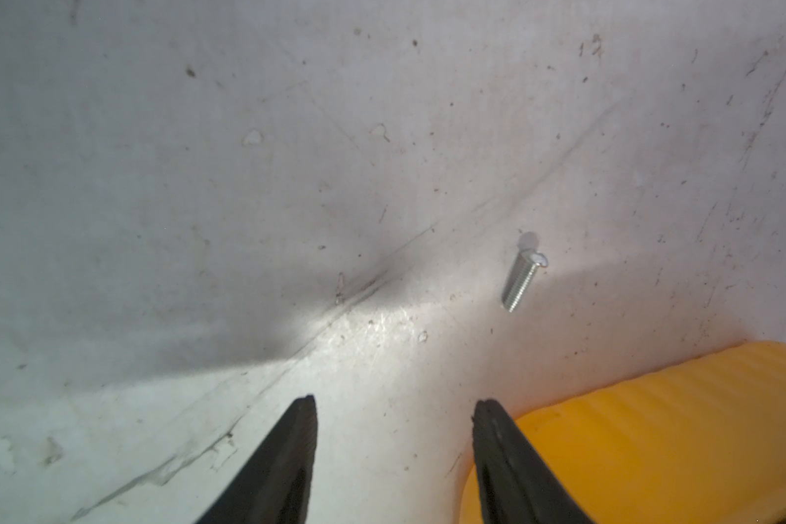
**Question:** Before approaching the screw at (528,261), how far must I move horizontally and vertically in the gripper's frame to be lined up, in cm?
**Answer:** Right: 4.7cm, up: 2.4cm

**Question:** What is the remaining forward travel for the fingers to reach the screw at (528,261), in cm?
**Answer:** Approximately 4.1cm

